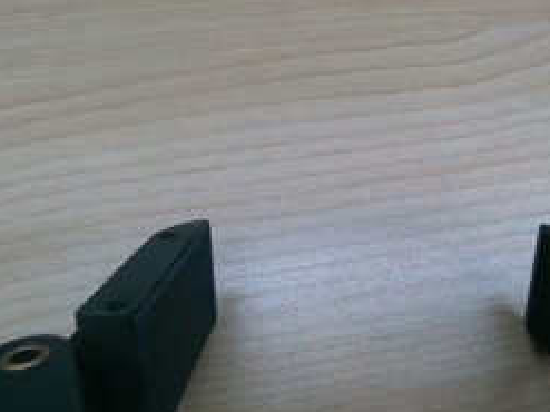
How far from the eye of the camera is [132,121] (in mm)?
143

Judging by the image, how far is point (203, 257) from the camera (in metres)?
0.09

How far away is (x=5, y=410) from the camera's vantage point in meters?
0.05

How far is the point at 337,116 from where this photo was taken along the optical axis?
0.14 m

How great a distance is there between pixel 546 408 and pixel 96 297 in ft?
0.30

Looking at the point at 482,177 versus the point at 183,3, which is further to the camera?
the point at 183,3

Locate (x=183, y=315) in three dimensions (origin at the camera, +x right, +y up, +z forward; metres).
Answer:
(-0.014, -0.017, 0.078)

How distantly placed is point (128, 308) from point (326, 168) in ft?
0.25

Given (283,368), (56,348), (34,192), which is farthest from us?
(34,192)

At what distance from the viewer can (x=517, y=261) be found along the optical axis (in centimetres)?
11.1

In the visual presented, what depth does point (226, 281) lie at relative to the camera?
0.382 ft

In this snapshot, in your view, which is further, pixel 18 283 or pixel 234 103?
pixel 234 103

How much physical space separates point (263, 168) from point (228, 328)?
0.04 metres

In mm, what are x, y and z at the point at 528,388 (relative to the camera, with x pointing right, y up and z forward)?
(54, -39, 96)

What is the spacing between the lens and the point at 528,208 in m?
0.12

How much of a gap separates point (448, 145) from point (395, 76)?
2.9cm

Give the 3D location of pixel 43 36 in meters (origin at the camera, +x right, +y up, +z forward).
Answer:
(-0.073, 0.054, 0.164)

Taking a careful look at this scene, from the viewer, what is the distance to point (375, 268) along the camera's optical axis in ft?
0.38

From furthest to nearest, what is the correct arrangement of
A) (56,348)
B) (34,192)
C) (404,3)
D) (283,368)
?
(404,3) → (34,192) → (283,368) → (56,348)

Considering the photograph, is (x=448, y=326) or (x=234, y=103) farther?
(x=234, y=103)

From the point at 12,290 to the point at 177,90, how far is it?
0.229ft

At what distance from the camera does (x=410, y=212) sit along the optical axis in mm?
121
